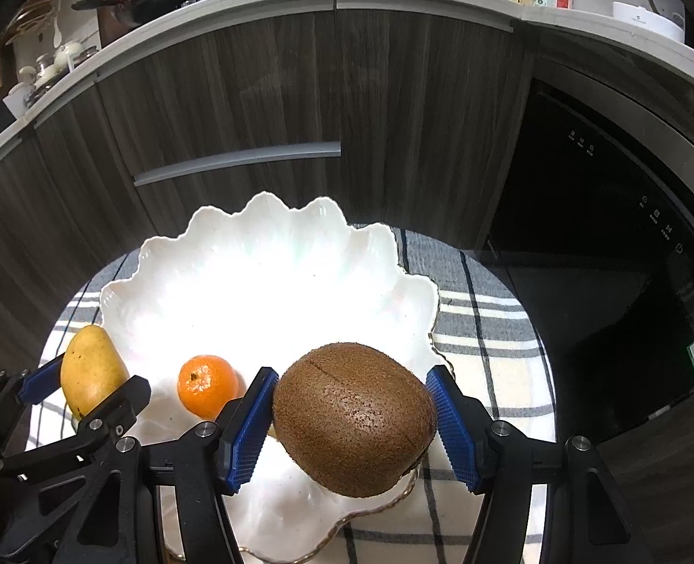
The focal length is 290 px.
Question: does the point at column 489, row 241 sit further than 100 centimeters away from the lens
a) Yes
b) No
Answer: b)

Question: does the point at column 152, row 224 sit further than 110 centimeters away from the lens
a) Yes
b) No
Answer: b)

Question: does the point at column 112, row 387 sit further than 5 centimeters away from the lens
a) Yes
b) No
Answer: a)

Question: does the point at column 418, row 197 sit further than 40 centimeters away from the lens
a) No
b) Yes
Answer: b)

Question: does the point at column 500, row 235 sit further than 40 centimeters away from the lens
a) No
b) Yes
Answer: b)

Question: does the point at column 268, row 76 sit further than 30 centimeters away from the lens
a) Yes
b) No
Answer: a)

